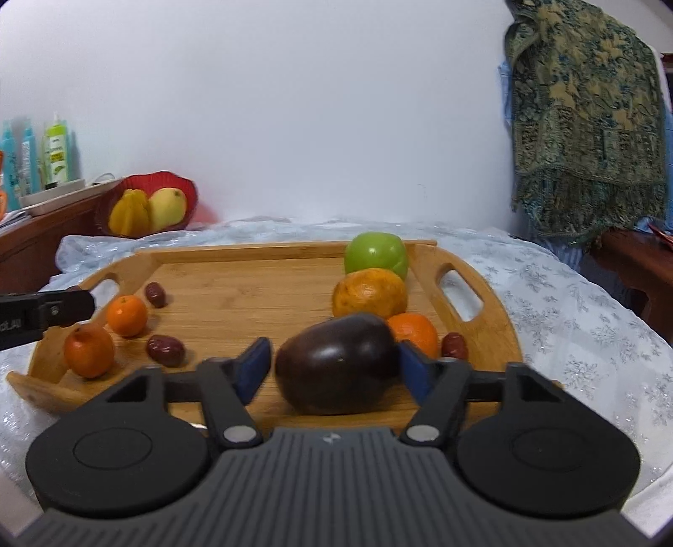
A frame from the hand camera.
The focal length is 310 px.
required jaw opening for the dark purple fruit at pixel (337, 367) ... 5.2 centimeters
the wooden tray at pixel (232, 295)-the dark purple fruit at pixel (337, 367) closer to camera ... the dark purple fruit
the green apple at pixel (372, 249)-the patterned cloth at pixel (573, 143) closer to camera ... the green apple
the dark purple fruit at pixel (337, 367) to the patterned cloth at pixel (573, 143) straight line ... 68.3 centimeters
